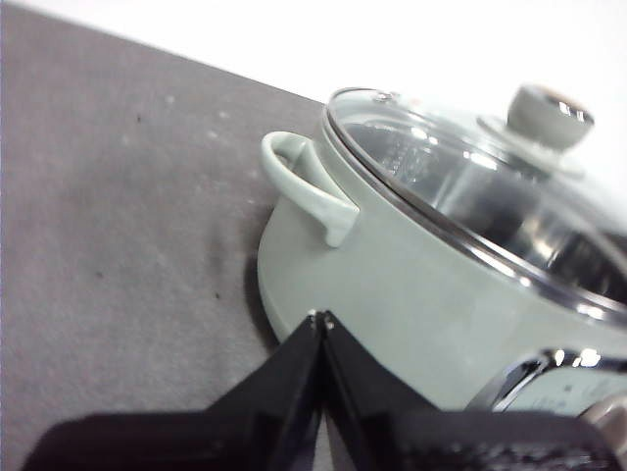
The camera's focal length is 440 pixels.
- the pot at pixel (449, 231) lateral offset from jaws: Right 0.054 metres.
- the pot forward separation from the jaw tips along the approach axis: 0.061 metres.
